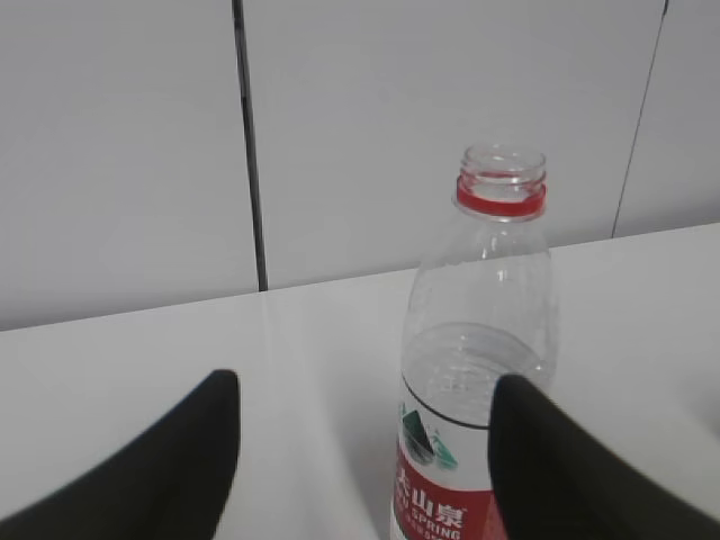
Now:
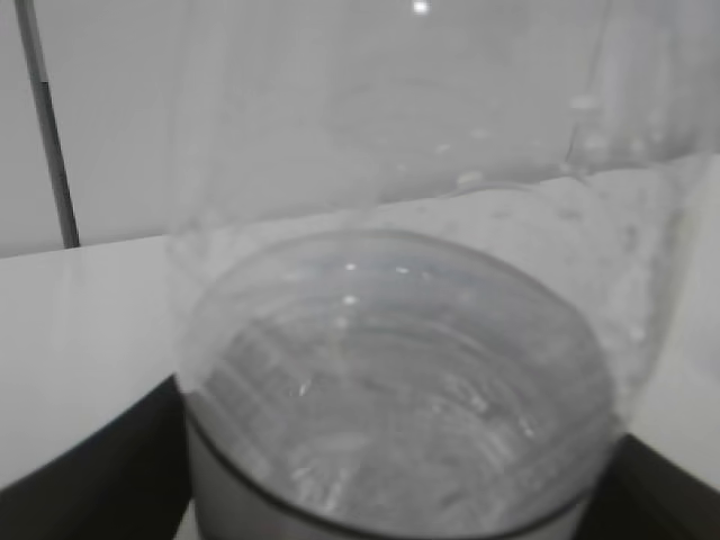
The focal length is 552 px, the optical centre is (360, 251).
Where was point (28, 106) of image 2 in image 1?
[248, 210]
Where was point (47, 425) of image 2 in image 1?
[274, 394]
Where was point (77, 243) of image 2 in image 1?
[266, 288]
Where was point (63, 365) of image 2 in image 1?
[274, 363]
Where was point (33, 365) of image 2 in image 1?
[259, 362]
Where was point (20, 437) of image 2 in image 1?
[262, 399]
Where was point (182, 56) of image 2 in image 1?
[334, 175]
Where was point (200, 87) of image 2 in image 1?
[344, 192]
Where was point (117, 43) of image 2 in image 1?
[299, 171]
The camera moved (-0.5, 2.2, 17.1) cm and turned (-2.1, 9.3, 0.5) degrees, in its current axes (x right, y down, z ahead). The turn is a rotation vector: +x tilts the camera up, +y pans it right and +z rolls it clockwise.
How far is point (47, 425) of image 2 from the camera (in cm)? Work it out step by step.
Match in image 1: (274, 394)
Lens distortion: small
Corrected for the turn = (274, 394) rotated by (2.1, -9.3, -0.5) degrees = (181, 379)
Shift in x = 181 - 47 = 134 px
Pixels from centre = 181 - 360 = -179 px
Depth = (focal length * move right - pixels from centre * move ahead) / shift = (552 * (-0.5) - (-179) * 17.1) / 134 = (-276 - (-3060.9)) / 134 = 2784.9 / 134 = 20.8 cm
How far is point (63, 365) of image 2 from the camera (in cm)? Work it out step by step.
Match in image 1: (274, 363)
Lens distortion: small
Corrected for the turn = (274, 363) rotated by (2.1, -9.3, -0.5) degrees = (181, 347)
Shift in x = 181 - 63 = 118 px
Pixels from centre = 181 - 360 = -179 px
Depth = (focal length * move right - pixels from centre * move ahead) / shift = (552 * (-0.5) - (-179) * 17.1) / 118 = (-276 - (-3060.9)) / 118 = 2784.9 / 118 = 23.6 cm
